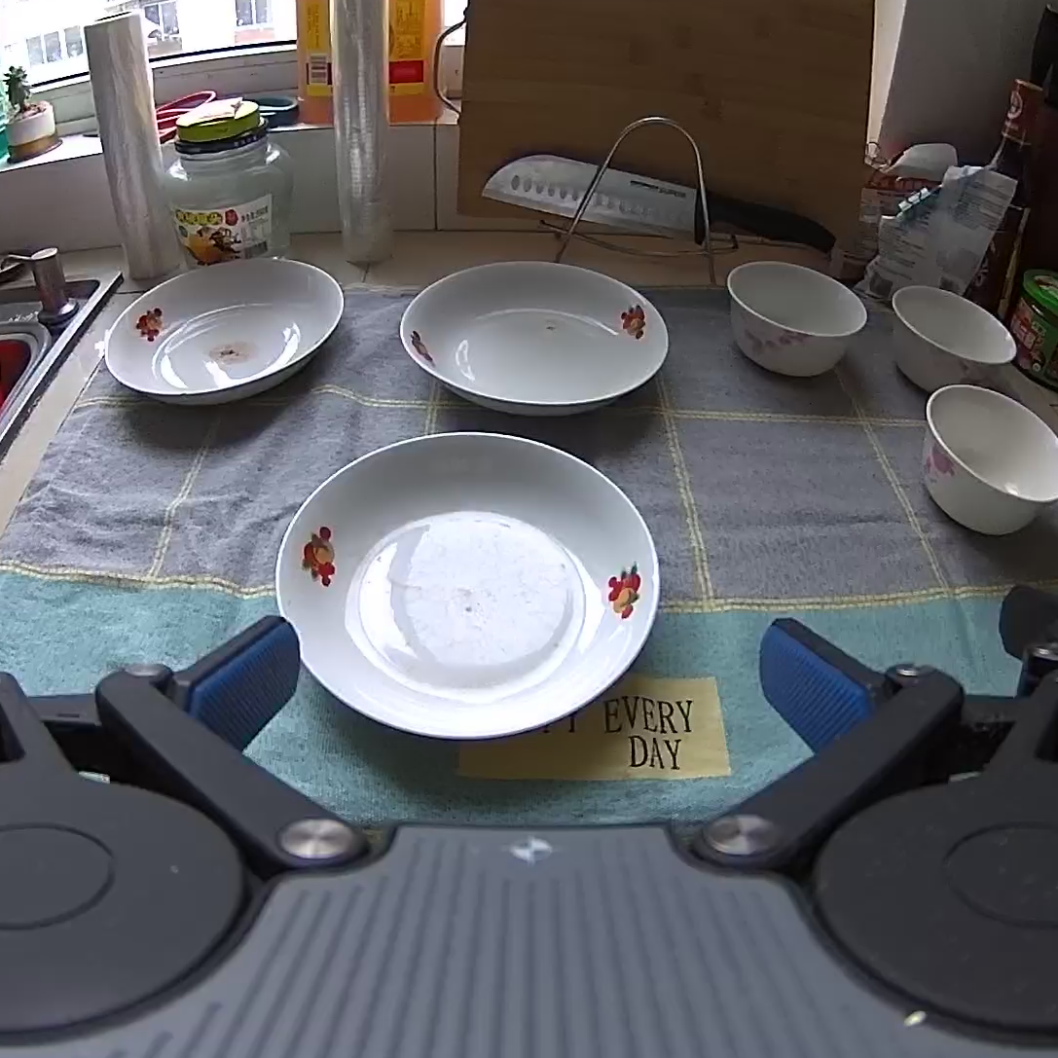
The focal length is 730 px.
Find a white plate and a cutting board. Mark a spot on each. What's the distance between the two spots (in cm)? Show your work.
White plate: pixel (470, 583), depth ≈ 36.2 cm
Cutting board: pixel (589, 34), depth ≈ 51.6 cm
Gap across the image ≈ 41.1 cm
Depth gap = 51.6 − 36.2 = 15.4 cm
Straight-line distance = √(gap across the image² + depth gap²) = √(41.1² + 15.4²) = 43.9 cm
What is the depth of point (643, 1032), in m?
0.036
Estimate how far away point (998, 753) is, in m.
0.068
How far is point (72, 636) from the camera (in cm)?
31.8
